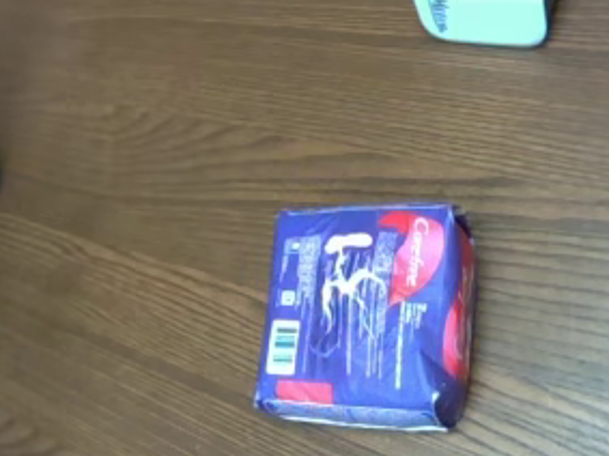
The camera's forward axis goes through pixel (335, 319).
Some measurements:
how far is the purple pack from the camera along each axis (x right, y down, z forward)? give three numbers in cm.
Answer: (2.2, -3.1, 40.4)
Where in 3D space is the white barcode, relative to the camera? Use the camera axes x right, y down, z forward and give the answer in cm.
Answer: (-3.2, 2.0, 42.3)
